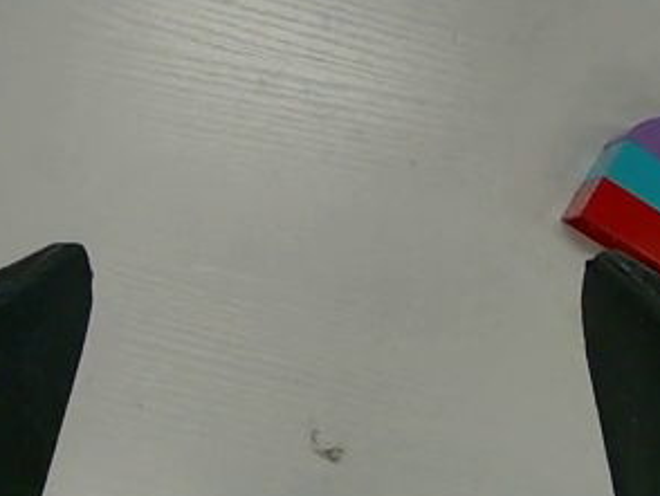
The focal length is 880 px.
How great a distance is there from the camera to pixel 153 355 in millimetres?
381

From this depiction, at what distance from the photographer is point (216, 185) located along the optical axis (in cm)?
38.4

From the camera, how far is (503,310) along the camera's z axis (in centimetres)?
38.3

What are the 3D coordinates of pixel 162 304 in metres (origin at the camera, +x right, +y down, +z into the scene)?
(-0.071, 0.023, 0.382)

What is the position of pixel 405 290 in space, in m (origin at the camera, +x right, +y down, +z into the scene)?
(0.033, 0.018, 0.383)

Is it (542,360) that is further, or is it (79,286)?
(542,360)

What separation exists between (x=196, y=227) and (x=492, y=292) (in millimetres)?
132

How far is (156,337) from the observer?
14.99 inches

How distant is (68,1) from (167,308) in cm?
14.4

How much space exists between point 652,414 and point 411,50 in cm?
29.5

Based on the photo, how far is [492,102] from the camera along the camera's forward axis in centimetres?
38.7

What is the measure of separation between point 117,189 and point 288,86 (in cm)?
8.7

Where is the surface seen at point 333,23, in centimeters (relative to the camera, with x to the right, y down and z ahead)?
(0.2, -10.1, 38.8)

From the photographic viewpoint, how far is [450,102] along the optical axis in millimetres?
387

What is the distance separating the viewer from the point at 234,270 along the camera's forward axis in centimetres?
38.3

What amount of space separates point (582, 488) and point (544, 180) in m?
0.133

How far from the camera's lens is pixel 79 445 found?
379 mm

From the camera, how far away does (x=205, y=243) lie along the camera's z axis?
383 mm

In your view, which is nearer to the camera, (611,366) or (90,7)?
(611,366)

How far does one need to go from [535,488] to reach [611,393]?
26.5 cm

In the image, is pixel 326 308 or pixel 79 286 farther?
pixel 326 308
